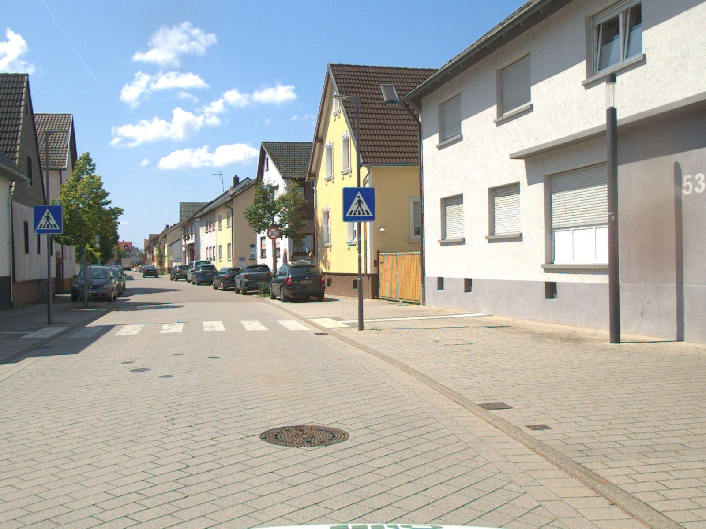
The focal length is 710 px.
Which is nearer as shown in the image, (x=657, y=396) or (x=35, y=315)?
(x=657, y=396)

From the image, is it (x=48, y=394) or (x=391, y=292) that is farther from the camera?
(x=391, y=292)

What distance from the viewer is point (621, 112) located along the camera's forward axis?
13618mm

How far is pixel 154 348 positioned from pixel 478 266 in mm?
10074

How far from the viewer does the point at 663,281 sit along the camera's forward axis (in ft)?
41.3

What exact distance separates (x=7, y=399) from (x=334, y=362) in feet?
15.1

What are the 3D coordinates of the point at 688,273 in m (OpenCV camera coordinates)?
(5.65, 0.14, 12.05)

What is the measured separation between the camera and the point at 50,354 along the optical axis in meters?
13.0

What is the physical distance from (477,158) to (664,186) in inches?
306

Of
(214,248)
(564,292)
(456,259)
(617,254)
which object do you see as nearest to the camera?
(617,254)

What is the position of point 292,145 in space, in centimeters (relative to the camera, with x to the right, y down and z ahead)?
(-400, -746, 4670)

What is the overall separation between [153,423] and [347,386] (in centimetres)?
270

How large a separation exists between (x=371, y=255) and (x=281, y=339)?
14.0 meters

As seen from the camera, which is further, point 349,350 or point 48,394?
point 349,350

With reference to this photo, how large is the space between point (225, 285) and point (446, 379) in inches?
1459

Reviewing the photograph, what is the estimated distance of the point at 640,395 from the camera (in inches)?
308

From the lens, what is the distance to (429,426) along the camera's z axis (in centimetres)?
667

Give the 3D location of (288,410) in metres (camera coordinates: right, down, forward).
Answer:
(-0.67, 1.44, 7.41)

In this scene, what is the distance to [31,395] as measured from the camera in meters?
8.57

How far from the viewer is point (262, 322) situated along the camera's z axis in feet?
62.5

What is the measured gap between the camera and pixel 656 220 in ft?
41.9

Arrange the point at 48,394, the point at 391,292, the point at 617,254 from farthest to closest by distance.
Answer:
the point at 391,292 > the point at 617,254 > the point at 48,394

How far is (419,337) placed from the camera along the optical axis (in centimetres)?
1416
